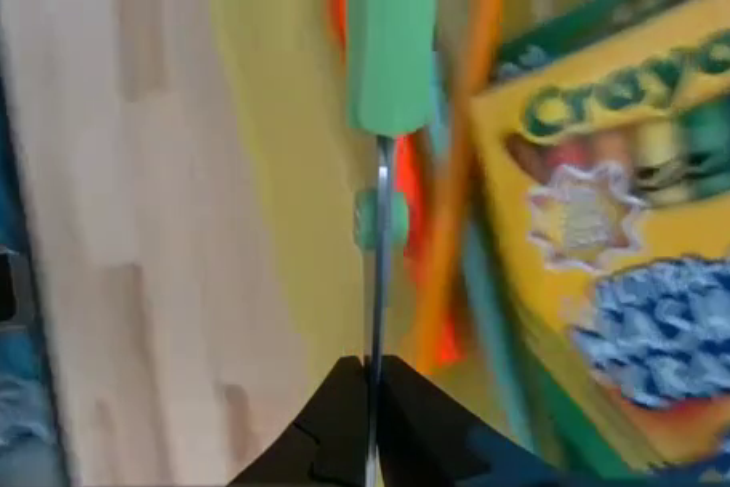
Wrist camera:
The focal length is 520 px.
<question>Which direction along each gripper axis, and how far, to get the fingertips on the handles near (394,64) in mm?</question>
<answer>right: 1 millimeter, up: 60 millimeters, back: 6 millimeters</answer>
